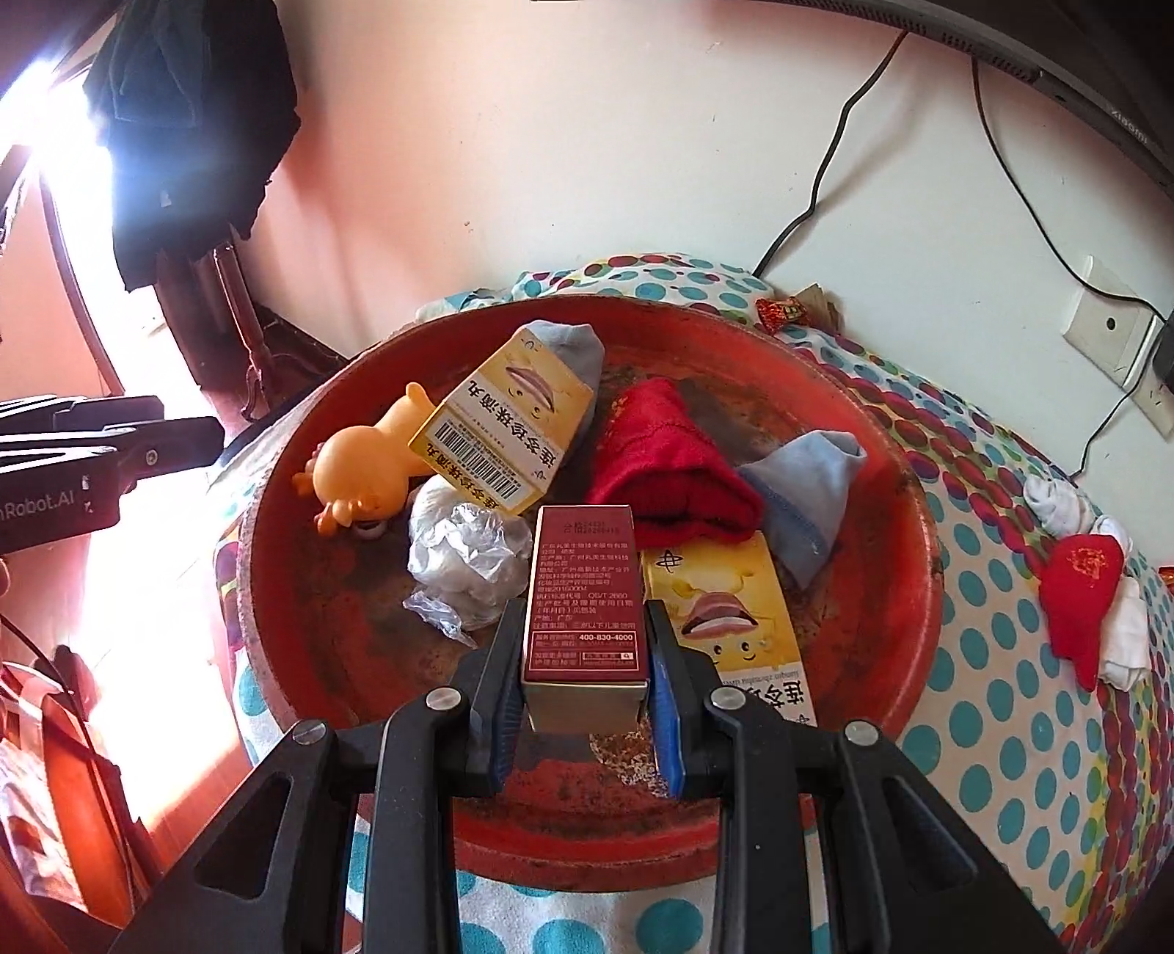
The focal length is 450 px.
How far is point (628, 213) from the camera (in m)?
0.42
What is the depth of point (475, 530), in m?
0.16
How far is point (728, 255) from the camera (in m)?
0.39
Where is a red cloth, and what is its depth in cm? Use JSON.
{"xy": [668, 461], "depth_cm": 15.2}
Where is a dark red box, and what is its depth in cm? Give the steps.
Location: (582, 595)
Opposite edges: (525, 619), (645, 619)
Size in pixels = 645 - 525 = 120 px
Physical size: about 2.8 cm
Depth = focal length * physical size / size in pixels = 450 * 2.8 / 120 = 10.5 cm
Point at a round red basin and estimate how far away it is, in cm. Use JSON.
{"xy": [910, 514], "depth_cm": 17.5}
